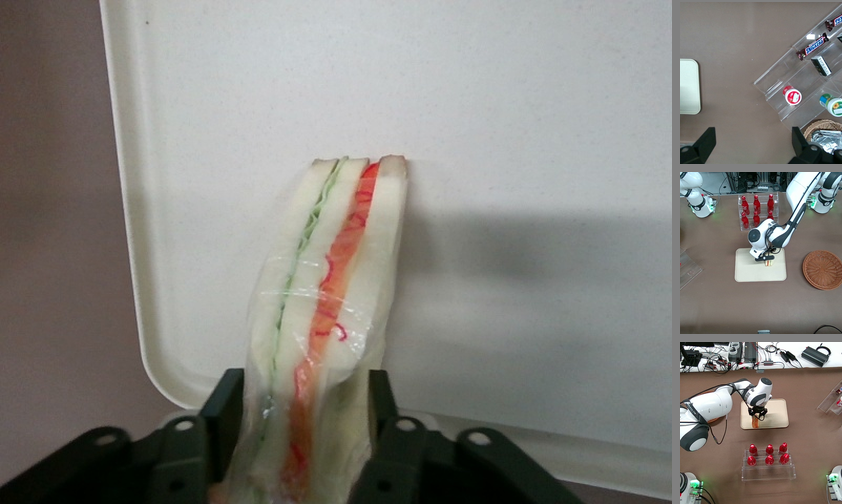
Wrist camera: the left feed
sideways and up-down gripper shift to the sandwich at pixel (x=337, y=284) (m; count right and down as positive): [+0.012, -0.043]
EE-frame delta to the tray at pixel (x=526, y=116) (m; count right and down and forward as positive): [+0.094, -0.110, +0.031]
